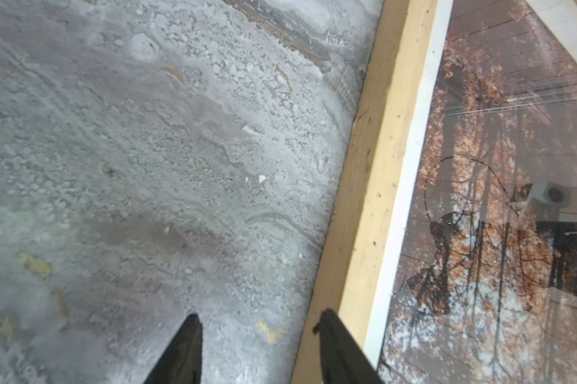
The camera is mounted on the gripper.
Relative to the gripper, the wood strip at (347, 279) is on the right.
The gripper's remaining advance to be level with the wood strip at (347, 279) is 3.2 cm.
